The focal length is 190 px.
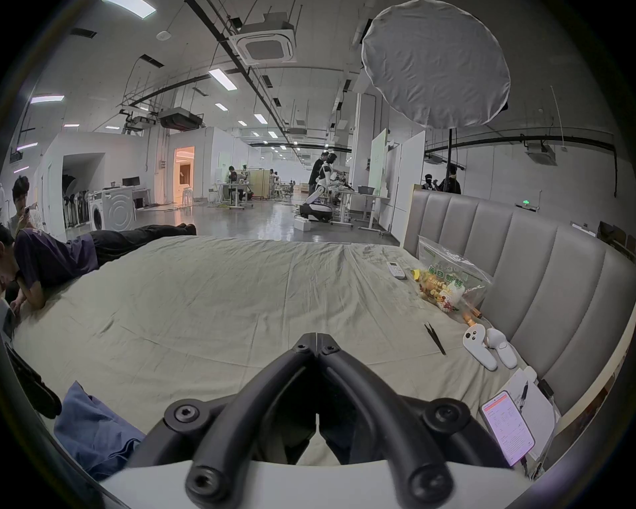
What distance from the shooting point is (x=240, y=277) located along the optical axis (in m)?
0.586

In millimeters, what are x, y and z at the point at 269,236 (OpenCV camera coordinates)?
(-759, -280, 2904)

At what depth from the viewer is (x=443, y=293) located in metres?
0.458

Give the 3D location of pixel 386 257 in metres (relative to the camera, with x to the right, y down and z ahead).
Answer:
(0.329, 0.014, 0.874)

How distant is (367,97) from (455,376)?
22.860 feet

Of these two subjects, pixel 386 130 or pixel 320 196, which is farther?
pixel 320 196

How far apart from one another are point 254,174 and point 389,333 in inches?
292.37

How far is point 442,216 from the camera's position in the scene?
68.0 cm

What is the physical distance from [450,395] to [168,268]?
2.936ft

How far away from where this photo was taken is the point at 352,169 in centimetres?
532.5

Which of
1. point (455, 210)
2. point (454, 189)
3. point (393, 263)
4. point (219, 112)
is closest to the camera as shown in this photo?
point (455, 210)

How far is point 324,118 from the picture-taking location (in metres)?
6.375

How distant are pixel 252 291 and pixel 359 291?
1.064 feet

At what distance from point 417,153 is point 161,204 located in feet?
26.467

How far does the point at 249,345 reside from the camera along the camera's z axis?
335 millimetres

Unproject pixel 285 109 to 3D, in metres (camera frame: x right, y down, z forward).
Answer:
(-1.357, -5.981, 6.222)

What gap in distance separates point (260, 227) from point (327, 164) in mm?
1930

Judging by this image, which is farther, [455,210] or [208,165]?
[208,165]

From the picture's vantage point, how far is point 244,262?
69.2cm

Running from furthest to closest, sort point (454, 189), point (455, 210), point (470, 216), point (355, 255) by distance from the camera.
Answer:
point (454, 189)
point (355, 255)
point (455, 210)
point (470, 216)

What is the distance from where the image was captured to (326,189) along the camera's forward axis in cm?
400.5

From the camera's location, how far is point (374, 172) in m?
3.870

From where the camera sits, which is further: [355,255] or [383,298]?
[355,255]
